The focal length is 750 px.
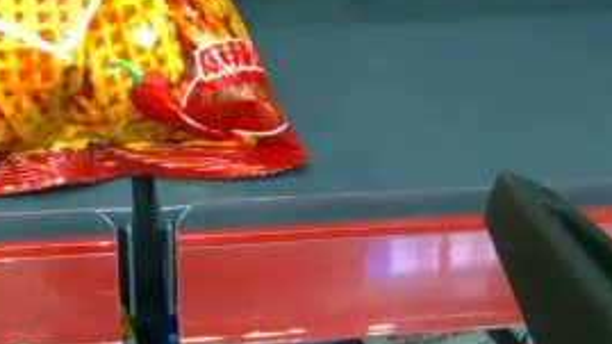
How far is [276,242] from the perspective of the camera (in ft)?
0.771

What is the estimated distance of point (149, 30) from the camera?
21.7 centimetres

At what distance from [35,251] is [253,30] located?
0.147 metres

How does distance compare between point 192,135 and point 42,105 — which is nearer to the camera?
point 42,105

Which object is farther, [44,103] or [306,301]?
[306,301]

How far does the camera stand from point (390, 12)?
0.349 m

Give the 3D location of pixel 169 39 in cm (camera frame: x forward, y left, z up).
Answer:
(22.1, 4.0, 3.9)

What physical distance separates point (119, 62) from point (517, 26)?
200mm

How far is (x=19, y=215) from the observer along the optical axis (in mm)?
223

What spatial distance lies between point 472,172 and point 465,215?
19 millimetres

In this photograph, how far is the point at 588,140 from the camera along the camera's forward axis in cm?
29.2

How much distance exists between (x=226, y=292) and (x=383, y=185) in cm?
6.3

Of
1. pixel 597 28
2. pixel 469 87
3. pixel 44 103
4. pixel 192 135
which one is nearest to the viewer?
pixel 44 103

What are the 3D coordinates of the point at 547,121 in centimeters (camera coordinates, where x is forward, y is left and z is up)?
(29.8, -8.4, 1.7)

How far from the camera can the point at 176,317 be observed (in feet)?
0.768

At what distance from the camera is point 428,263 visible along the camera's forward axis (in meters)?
0.250

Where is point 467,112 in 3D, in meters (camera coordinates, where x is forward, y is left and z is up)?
(0.296, -0.057, 0.021)

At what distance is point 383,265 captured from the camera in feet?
0.808

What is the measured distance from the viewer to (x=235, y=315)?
23.7cm

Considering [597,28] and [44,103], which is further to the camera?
[597,28]

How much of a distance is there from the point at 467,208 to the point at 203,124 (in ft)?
0.295

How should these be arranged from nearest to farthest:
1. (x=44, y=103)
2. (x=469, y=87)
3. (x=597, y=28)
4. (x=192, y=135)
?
(x=44, y=103)
(x=192, y=135)
(x=469, y=87)
(x=597, y=28)

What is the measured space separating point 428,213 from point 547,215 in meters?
0.138
